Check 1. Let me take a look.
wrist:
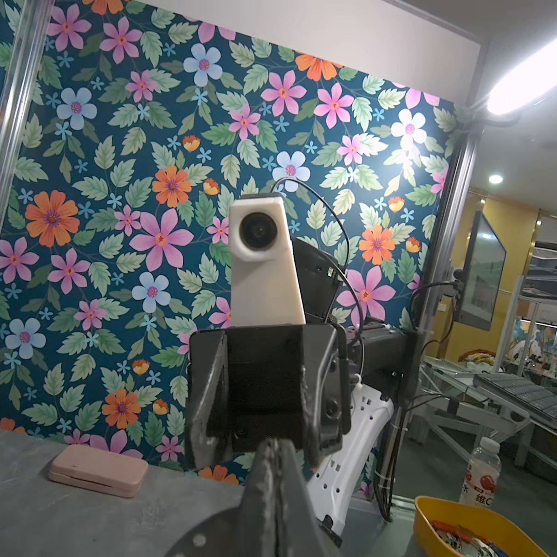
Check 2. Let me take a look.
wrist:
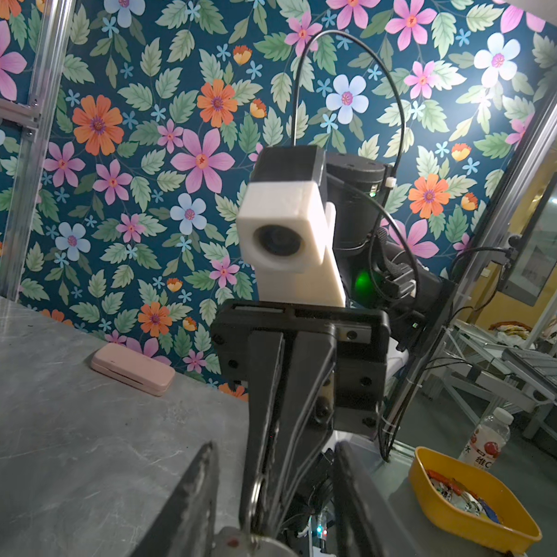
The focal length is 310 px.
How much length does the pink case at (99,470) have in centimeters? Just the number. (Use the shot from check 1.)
16.6
